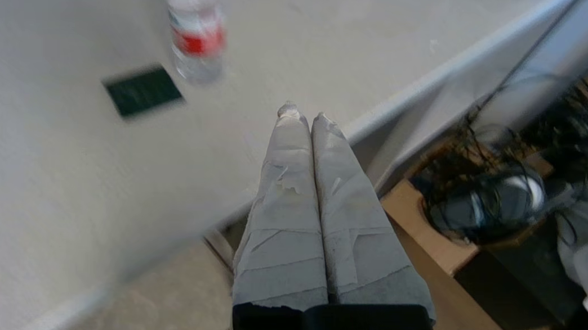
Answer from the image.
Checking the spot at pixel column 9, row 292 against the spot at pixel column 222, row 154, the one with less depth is the spot at pixel column 9, row 292.
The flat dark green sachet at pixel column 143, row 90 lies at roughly 19.0 inches from the camera.
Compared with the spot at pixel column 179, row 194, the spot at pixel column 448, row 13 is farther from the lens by 11.0 inches.
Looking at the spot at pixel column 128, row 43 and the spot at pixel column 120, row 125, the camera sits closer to the spot at pixel column 120, row 125.
